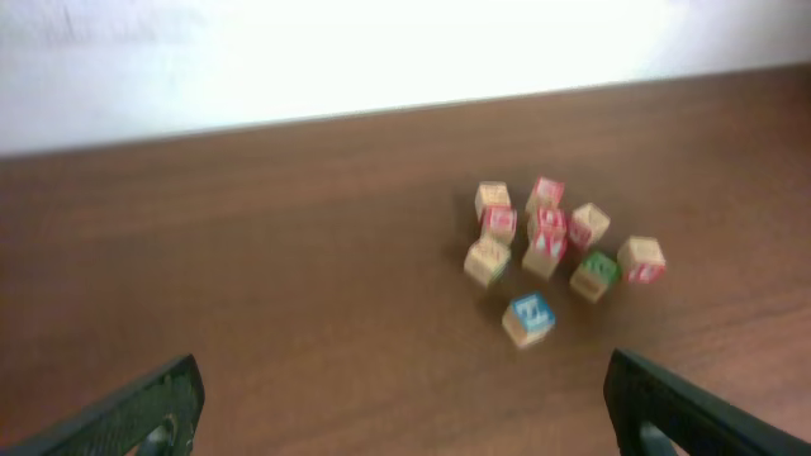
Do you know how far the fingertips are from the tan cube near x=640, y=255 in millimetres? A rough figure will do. 395 millimeters
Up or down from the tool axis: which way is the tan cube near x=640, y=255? down
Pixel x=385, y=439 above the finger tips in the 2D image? no
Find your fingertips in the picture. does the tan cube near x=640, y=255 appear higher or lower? higher
